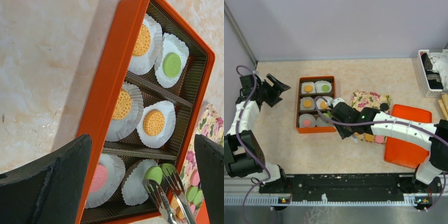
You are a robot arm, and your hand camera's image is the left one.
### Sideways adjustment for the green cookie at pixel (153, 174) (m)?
Something like 0.02 m right.

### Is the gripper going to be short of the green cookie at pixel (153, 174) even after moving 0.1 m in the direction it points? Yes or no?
No

